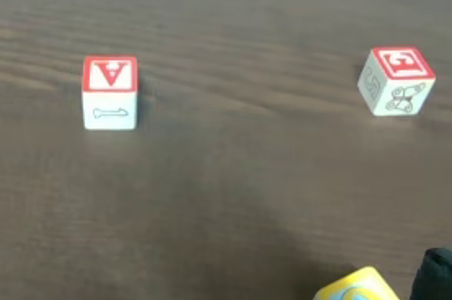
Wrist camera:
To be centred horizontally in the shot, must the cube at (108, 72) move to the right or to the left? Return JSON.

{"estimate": "right"}

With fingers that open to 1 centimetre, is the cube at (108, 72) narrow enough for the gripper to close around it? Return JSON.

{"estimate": false}

